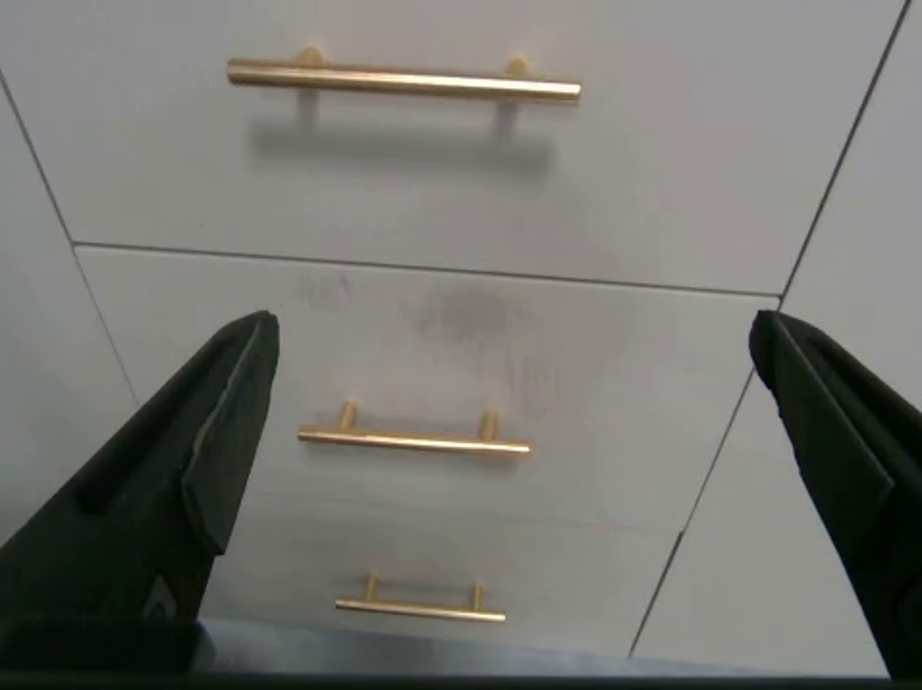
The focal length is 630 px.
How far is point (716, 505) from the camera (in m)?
0.476
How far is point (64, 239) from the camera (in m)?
0.344
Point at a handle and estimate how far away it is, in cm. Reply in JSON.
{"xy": [309, 72], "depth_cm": 25.3}
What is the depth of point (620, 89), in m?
0.276
